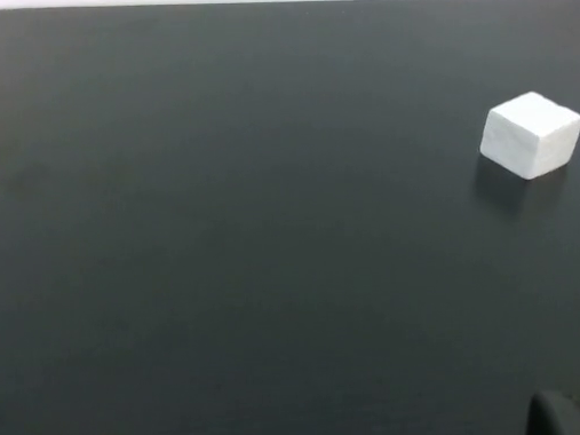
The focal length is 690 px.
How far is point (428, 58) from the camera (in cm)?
46.6
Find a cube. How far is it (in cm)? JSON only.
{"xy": [531, 133], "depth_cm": 34.0}
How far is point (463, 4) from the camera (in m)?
0.55
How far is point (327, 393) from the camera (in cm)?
23.8
